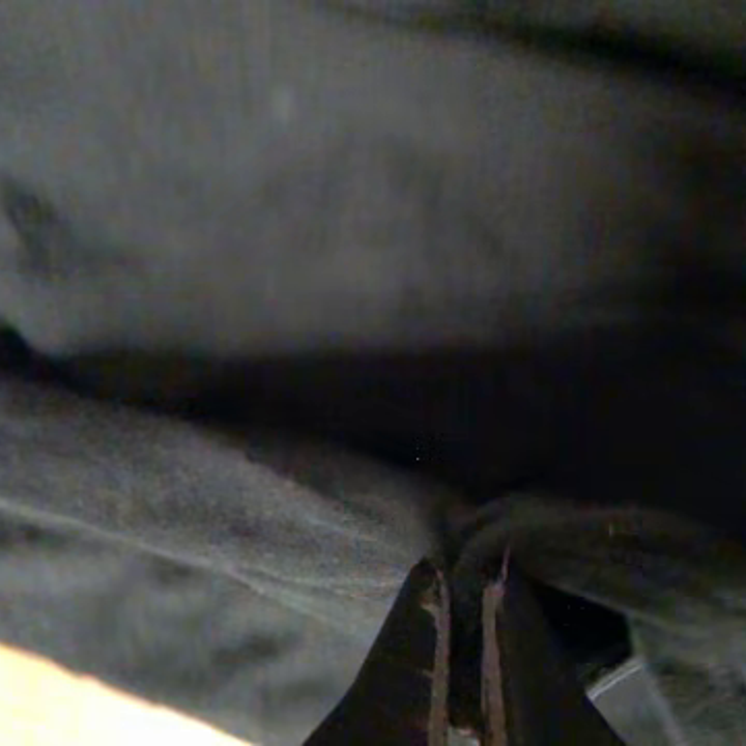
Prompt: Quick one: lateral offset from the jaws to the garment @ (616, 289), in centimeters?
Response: 2.6 right

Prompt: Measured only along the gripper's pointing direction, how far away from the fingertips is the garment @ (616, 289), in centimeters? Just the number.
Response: 4.4

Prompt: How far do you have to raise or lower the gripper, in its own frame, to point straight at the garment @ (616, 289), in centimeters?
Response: 3.4 up

